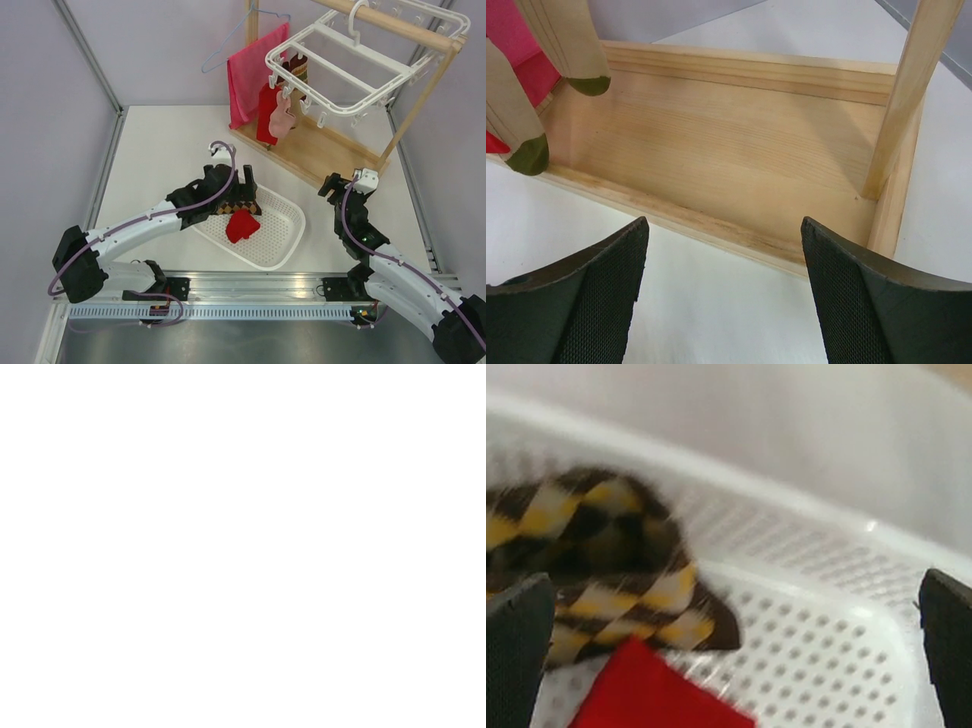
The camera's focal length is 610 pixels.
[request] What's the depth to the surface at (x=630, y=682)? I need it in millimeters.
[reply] 275mm.
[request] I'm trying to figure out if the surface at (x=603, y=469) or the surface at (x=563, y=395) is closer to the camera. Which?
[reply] The surface at (x=603, y=469).
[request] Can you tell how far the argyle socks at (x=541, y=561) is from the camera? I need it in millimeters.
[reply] 287mm.
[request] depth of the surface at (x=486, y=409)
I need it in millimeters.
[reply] 224mm.
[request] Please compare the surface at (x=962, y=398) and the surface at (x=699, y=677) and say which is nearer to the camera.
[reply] The surface at (x=699, y=677).
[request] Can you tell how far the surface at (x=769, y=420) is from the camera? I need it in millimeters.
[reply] 352mm.
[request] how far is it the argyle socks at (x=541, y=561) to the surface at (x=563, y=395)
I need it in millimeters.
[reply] 91mm.
